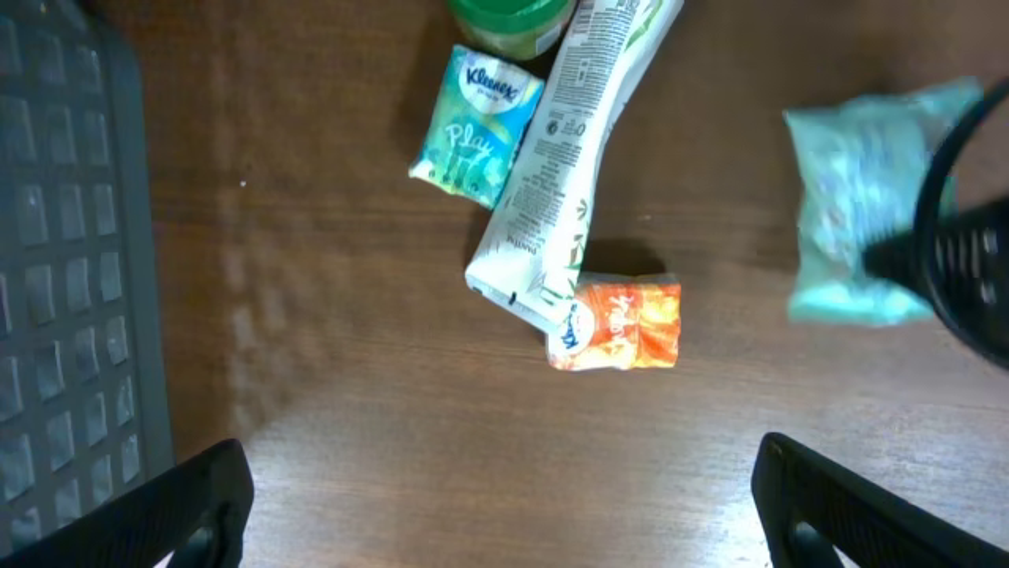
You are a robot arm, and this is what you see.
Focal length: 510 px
If the gripper is at the image centre, which way, right or left, must it move in the image to reach the mint-green packet seen at [861, 205]? right
If I drag the mint-green packet seen at [861, 205] straight away from the white tube, which way does it move in the image, right or left? right
If this picture were rotated 90 degrees counterclockwise, which of the blue-green Kleenex pack or the orange packet seen at [620, 325] would be further left? the blue-green Kleenex pack
